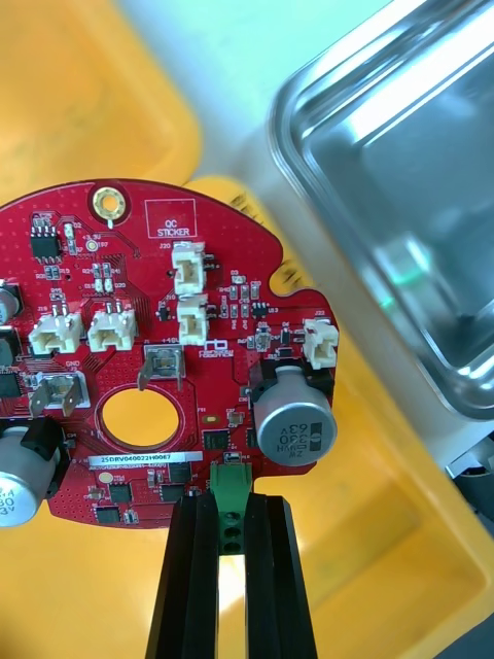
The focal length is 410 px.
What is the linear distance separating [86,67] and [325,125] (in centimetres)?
15.4

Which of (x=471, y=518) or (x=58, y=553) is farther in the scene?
(x=58, y=553)

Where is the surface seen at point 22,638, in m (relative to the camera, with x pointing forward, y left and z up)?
(0.281, 0.151, -0.224)

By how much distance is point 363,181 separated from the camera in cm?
27.1

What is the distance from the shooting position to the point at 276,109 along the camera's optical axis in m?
0.233

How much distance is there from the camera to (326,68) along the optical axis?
0.234m

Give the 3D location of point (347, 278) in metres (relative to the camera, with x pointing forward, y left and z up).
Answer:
(0.279, -0.076, 0.028)

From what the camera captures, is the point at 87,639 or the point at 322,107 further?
the point at 87,639

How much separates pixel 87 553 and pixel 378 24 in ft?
1.266

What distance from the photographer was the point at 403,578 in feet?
0.924

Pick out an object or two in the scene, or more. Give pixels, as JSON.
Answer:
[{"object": "green connector", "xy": [231, 482]}, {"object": "round red circuit board", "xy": [134, 278]}]

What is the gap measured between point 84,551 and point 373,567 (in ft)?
0.688

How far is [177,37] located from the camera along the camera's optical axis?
0.253 meters

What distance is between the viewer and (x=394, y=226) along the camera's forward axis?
0.908 feet

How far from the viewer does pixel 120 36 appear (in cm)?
21.1

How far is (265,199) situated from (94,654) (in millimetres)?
343

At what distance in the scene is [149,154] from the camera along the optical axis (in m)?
0.256
